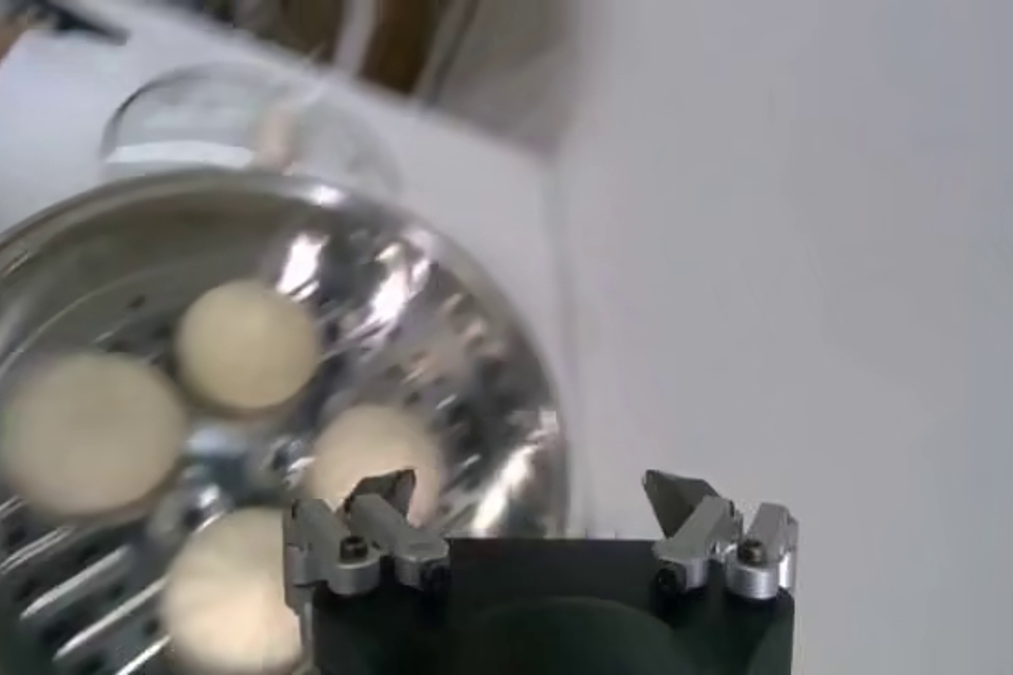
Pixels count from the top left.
Operator: Looking at the baozi located at (244,345), how wide is it? In millimeters, please. A rough figure will do. Format: JSON
Robot: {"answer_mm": 75}
Operator: I need the actual distance from the baozi located at (244,345) to the steamer located at (463,303), not the on-screen one. In millimeters, please. A rough figure will do. Format: JSON
Robot: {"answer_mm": 131}
Operator: When you look at this photo, can you tell me which of the two, the baozi located at (244,345) or the steamer located at (463,303), is positioned farther away from the camera that took it? Format: JSON
Robot: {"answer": "steamer"}
